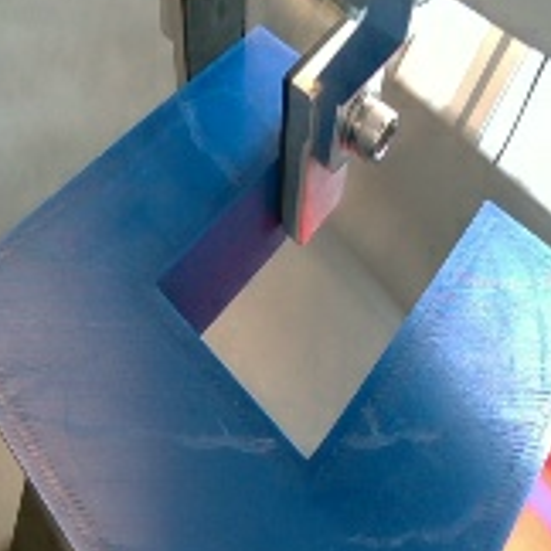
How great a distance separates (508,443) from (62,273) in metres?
0.095

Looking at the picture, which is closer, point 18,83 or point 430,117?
point 18,83

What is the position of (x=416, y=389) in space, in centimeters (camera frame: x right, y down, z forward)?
(2.8, 1.7, 10.9)

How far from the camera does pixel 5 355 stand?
0.345 feet

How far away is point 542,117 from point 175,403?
23.62 inches

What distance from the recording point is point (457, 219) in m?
0.543

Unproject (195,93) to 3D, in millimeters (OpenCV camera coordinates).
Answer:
(-22, -37, 142)

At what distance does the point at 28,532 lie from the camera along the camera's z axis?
0.230 metres

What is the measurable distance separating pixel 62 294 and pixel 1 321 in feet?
0.044

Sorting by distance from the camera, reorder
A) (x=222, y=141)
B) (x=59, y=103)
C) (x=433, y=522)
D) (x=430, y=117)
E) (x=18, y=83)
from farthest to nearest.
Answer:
(x=430, y=117), (x=59, y=103), (x=18, y=83), (x=222, y=141), (x=433, y=522)

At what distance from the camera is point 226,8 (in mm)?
147

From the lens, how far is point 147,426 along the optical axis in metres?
0.101

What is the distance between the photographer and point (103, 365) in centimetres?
10.6

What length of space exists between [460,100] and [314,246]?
20.0 cm

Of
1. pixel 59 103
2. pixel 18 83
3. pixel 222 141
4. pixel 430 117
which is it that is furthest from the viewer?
pixel 430 117

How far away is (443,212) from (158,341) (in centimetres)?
48.3

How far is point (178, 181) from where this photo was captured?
12.8cm

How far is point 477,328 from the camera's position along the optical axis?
117 mm

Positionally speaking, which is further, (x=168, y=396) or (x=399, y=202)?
(x=399, y=202)

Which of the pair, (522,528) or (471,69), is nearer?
(522,528)

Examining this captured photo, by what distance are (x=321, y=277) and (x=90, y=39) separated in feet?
0.901

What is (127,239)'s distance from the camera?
12.0cm

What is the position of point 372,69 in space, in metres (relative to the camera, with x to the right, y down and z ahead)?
(0.022, -0.035, 0.122)
